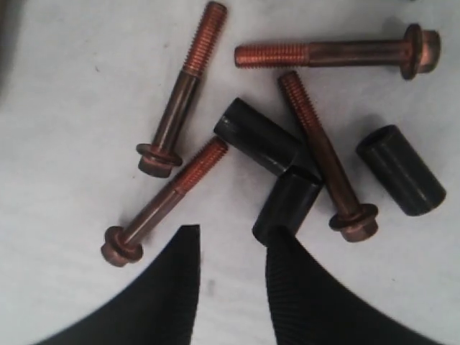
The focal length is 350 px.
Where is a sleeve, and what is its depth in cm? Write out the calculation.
Location: (287, 205)
Endpoints: (264, 245), (307, 170)
Size in pixels = sqrt((307 - 264)**2 + (245 - 170)**2) = 86 px
Physical size ~ 3.4 cm
Depth = focal length * physical size / size in pixels = 350 * 3.4 / 86 = 13.8 cm
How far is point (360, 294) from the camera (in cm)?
14.5
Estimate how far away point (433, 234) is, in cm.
13.6
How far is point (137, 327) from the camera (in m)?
0.06
